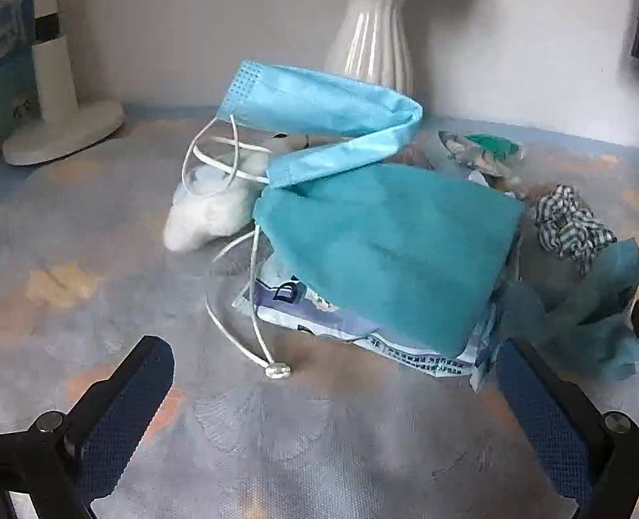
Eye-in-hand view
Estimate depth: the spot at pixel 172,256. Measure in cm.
22.1
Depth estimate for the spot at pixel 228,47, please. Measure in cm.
39.8
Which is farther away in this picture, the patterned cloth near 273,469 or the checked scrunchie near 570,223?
checked scrunchie
